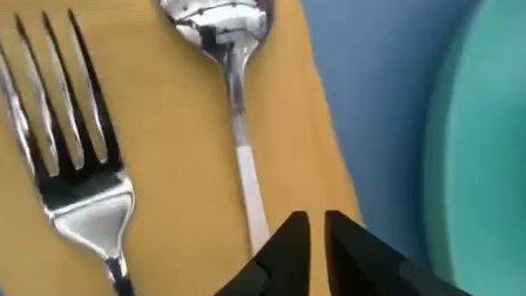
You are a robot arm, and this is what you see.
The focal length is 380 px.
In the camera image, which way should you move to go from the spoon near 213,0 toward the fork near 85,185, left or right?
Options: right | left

left

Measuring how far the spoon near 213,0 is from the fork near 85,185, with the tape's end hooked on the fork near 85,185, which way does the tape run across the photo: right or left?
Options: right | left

right

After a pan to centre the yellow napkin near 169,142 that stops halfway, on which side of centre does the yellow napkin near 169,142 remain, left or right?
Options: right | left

left

